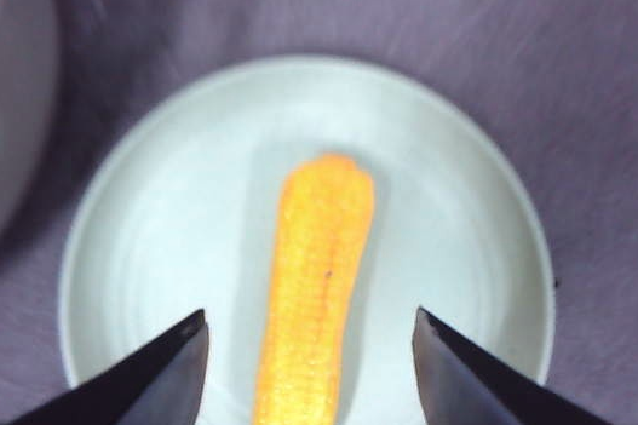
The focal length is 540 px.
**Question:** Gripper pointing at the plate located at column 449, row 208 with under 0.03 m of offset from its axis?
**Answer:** No.

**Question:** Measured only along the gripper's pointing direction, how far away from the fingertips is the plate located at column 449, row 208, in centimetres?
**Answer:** About 11.6 cm.

